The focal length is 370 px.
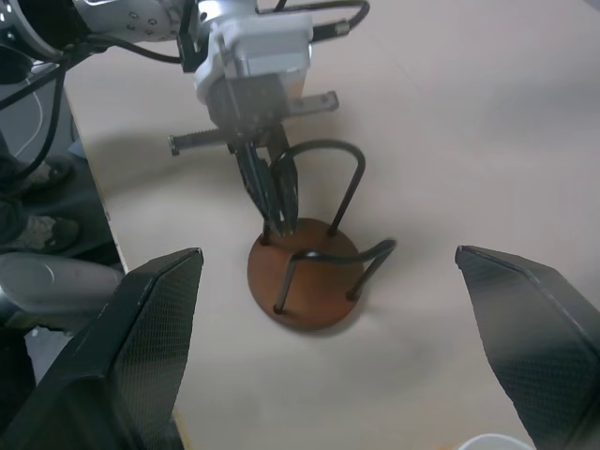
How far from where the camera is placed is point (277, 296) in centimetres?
31.3

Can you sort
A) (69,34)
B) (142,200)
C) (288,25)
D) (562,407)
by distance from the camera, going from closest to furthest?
(562,407)
(288,25)
(69,34)
(142,200)

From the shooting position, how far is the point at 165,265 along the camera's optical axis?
81 mm

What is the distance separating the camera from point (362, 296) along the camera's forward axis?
0.32m

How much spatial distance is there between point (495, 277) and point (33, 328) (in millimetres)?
459

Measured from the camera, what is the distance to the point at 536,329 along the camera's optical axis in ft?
0.23

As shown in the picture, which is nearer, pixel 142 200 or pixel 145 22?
pixel 145 22

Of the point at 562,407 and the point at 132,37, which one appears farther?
the point at 132,37

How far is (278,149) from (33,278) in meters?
0.32

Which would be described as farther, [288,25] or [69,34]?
[69,34]

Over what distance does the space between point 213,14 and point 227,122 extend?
0.240 ft

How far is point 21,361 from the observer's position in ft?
1.11

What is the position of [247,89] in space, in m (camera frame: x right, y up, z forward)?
(-0.026, 0.076, 0.206)

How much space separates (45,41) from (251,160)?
180 millimetres

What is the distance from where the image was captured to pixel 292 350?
11.73 inches

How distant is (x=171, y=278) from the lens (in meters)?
0.08

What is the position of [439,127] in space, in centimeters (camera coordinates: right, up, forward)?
(16.4, 11.0, 42.0)

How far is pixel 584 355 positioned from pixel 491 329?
0.02 meters

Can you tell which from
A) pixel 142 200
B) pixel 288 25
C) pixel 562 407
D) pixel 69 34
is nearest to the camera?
pixel 562 407

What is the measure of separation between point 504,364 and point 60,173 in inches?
47.88

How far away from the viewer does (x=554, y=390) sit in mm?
66

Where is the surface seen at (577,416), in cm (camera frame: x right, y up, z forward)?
(4.7, -3.2, 6.2)

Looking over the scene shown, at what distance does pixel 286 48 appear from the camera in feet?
0.64
